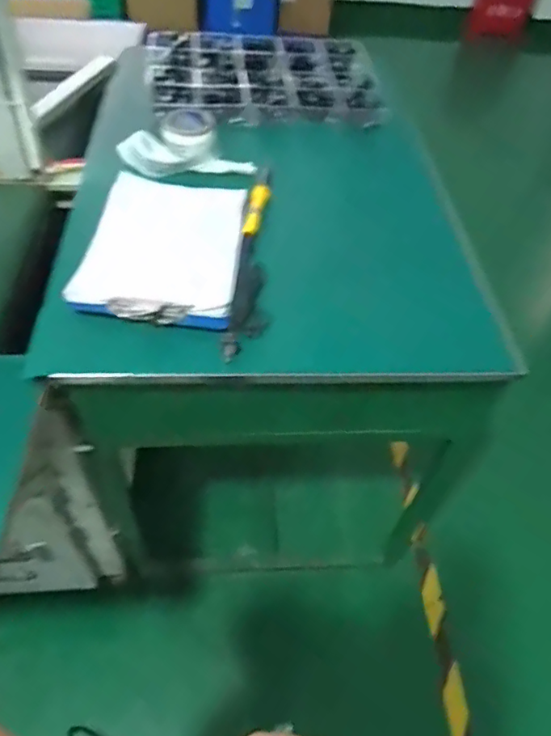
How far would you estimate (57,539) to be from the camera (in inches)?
42.84

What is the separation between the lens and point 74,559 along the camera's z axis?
112.5 centimetres

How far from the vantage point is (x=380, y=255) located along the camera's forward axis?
33.18 inches

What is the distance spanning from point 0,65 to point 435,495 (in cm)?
127.4

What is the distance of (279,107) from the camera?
1.112m

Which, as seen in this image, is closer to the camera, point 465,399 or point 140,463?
point 465,399

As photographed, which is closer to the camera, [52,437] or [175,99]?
[52,437]

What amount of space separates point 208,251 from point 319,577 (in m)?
0.808

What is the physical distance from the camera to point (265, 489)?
1.326 metres

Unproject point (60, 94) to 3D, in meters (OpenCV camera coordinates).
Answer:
(-0.459, -0.583, 1.154)

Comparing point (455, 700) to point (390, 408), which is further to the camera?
point (455, 700)

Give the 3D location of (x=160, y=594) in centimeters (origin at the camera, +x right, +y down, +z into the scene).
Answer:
(-26.7, 52.4, 125.8)

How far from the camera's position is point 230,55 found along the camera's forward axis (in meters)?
1.244

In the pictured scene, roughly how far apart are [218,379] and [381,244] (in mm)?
344

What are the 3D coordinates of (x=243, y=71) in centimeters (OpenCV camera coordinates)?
(-6.9, -63.6, 116.4)

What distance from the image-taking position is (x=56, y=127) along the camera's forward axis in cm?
110.6

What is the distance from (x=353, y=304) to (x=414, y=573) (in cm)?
73.1

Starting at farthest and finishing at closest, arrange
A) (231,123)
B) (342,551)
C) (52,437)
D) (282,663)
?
(342,551) → (282,663) → (231,123) → (52,437)

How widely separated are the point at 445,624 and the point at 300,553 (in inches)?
14.51

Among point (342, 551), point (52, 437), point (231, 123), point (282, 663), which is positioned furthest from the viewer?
point (342, 551)

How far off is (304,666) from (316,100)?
121.3cm

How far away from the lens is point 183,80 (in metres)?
1.173

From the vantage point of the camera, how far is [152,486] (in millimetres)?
1257
